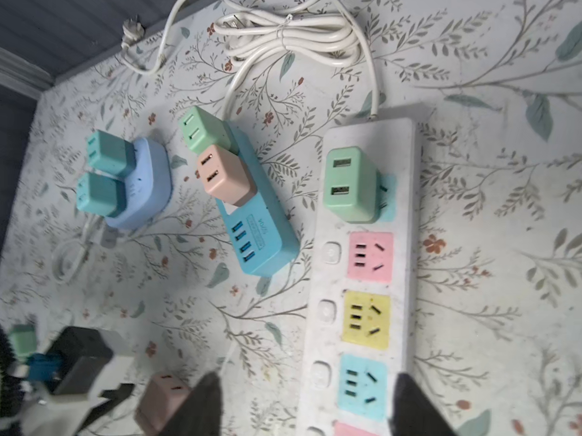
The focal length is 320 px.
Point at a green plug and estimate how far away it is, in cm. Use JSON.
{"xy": [349, 186], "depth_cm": 20.5}
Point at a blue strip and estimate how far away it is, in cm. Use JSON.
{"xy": [264, 235], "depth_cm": 28.5}
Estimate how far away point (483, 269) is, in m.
0.225
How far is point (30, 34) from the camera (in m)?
0.590
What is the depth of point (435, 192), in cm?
25.3
